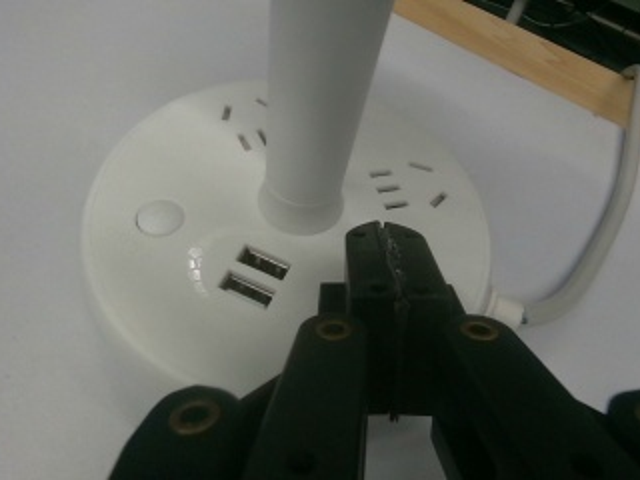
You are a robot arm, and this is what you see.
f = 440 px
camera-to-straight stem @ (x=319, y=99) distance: 8.7 cm
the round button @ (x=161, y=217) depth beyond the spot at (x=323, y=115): 2.9 cm
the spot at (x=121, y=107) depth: 18.0 cm
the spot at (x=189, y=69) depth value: 19.9 cm
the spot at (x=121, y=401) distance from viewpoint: 11.9 cm
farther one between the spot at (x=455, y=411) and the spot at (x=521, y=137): The spot at (x=521, y=137)
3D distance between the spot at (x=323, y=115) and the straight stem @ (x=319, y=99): 0.3 cm
